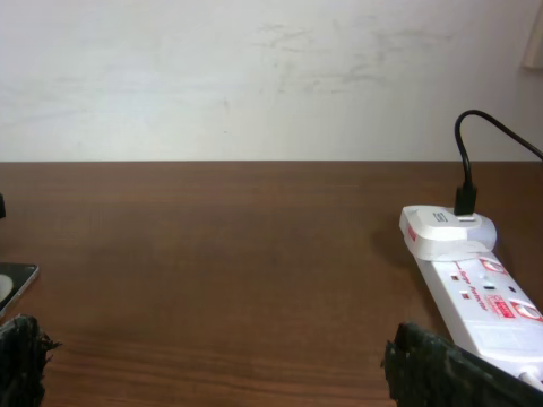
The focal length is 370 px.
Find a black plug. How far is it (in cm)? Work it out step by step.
Pixel: (465, 201)
Edge pixels: (463, 215), (467, 185)
Size in the image = sqrt((467 - 463)^2 + (215 - 185)^2) = 30 px
Physical size: about 2.8 cm
Distance from the camera = focal length * physical size / size in the image = 370 * 2.8 / 30 = 34.5 cm
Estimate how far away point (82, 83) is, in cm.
60.4
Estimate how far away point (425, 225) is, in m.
0.33
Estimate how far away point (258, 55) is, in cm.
55.0
